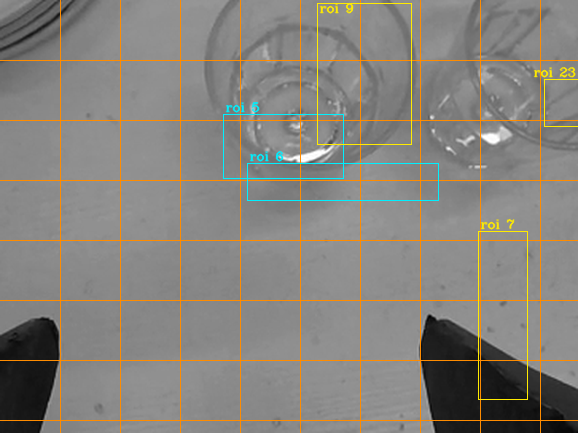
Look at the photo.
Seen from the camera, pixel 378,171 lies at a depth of 33.7 cm.
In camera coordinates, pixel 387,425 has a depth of 32.1 cm.
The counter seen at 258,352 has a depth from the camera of 32.2 cm.
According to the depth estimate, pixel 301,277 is 32.8 cm from the camera.
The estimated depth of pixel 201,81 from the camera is 33.9 cm.
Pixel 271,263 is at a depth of 32.8 cm.
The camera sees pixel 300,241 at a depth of 33.0 cm.
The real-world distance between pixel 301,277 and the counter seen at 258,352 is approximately 4.5 cm.
